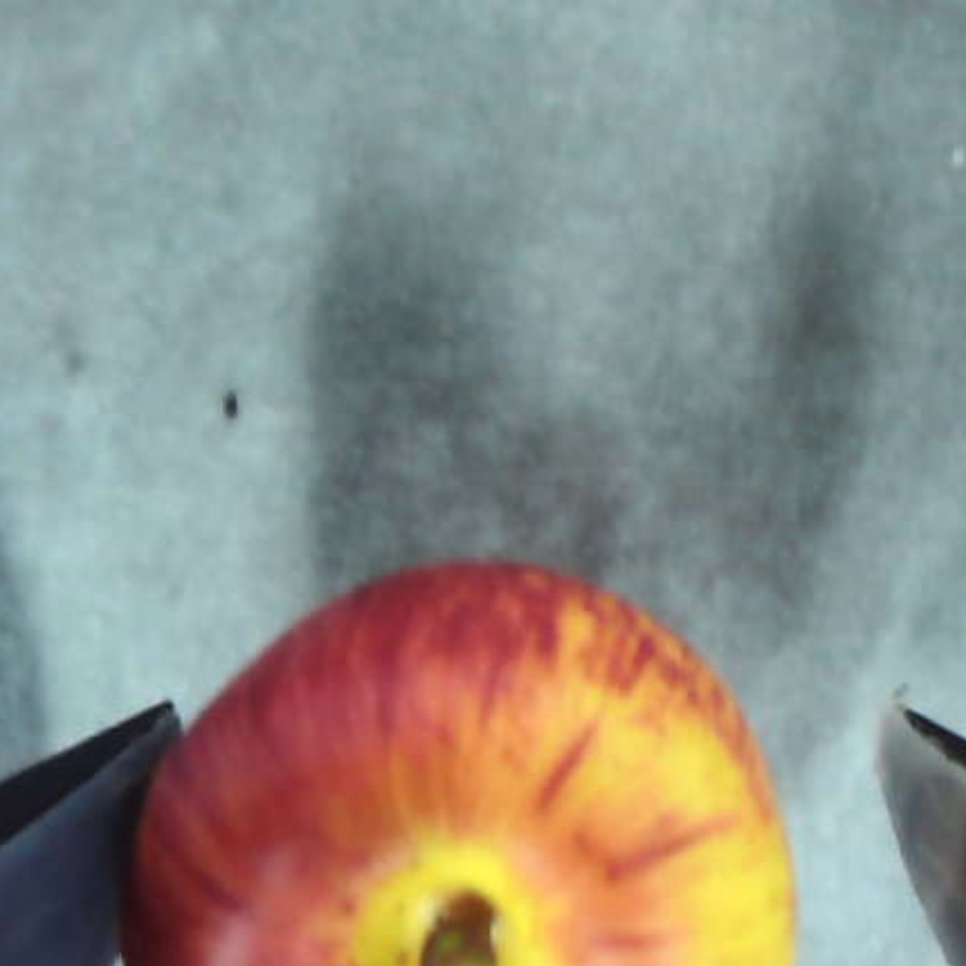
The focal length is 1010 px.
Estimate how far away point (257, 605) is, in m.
0.159
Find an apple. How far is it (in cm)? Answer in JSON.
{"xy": [477, 791], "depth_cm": 9.4}
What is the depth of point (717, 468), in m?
0.149
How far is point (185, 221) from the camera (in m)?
0.148
